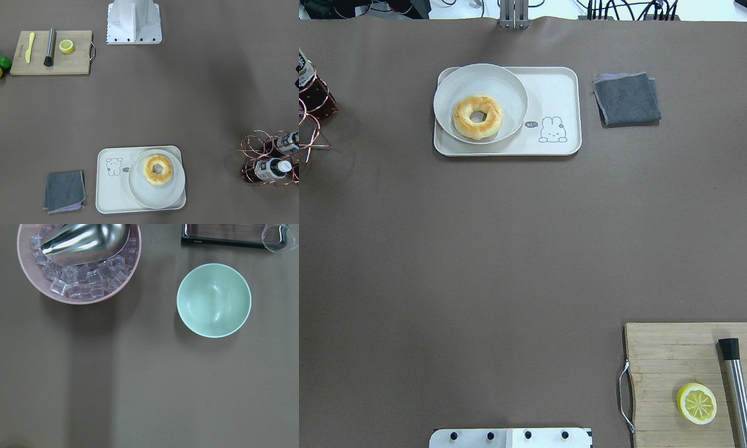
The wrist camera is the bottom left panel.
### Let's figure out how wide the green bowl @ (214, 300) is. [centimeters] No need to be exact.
14

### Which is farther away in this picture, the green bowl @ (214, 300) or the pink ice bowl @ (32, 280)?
green bowl

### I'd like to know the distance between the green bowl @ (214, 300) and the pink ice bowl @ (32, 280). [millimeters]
332

